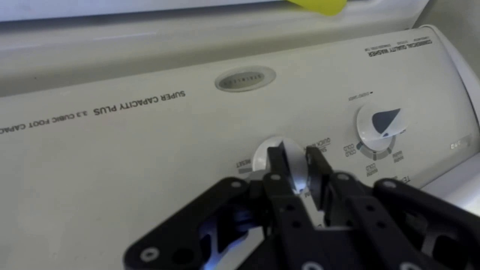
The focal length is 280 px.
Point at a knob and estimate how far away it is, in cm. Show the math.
Position in the image: (380, 122)
Edges: (377, 150), (383, 108)
Size in the image = √((383 - 377)² + (150 - 108)²) = 42 px
Real size ≈ 3.4 cm
Distance from the camera = focal length × real size / size in the image = 280 × 3.4 / 42 = 22.7 cm
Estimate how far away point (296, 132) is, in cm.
19.6
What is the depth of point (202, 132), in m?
0.170
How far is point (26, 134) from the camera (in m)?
0.137
